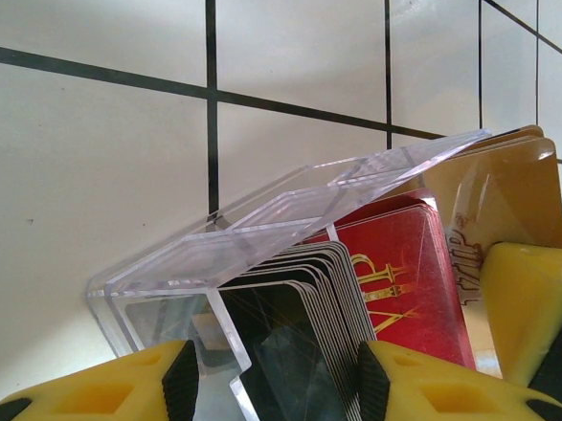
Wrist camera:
Pixel 322,372 vs pixel 423,343: is the first one farther from the camera? Answer yes or no.

No

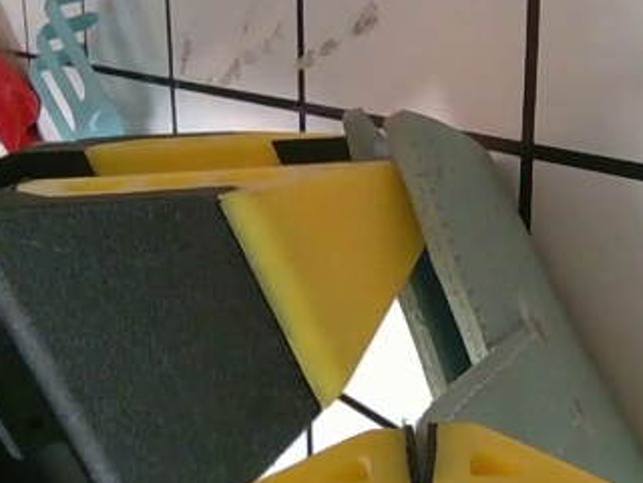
Pixel 435,71 vs pixel 232,383: is the first one farther from the camera? Answer yes or no.

Yes

